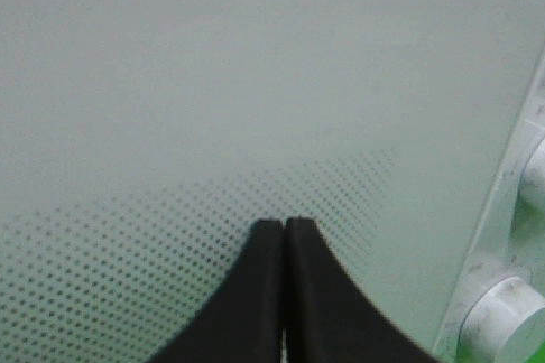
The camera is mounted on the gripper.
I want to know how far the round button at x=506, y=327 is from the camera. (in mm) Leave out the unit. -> 264
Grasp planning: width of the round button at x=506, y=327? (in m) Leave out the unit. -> 0.045
